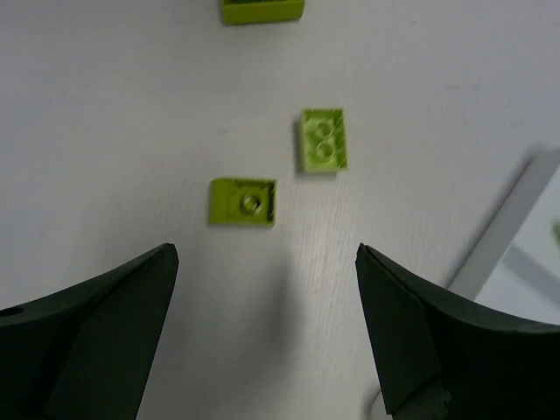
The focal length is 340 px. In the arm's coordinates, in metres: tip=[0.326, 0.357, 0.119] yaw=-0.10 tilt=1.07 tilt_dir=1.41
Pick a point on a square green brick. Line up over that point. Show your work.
Square green brick: pixel (240, 201)
Spot straight below the gripper: (254, 262)
Offset right in the picture ≈ -0.012 m
Offset up in the picture ≈ 0.040 m
Picture right, in the arm's axes = (cos(yaw), sin(yaw)) = (cos(-0.10), sin(-0.10)) = (0.995, -0.100)
Picture up, in the arm's axes = (-sin(yaw), cos(yaw)) = (0.100, 0.995)
Move = offset right · picture right + offset up · picture up = -0.012 · (0.995, -0.100) + 0.040 · (0.100, 0.995) = (-0.008, 0.041) m
Target = tip + move = (0.326, 0.357) + (-0.008, 0.041) = (0.318, 0.398) m
Length of the move = √((-0.008)² + 0.041²) = 0.042 m
Lined up before the move (within 0.02 m)? 0.042 ≥ 0.02, so no
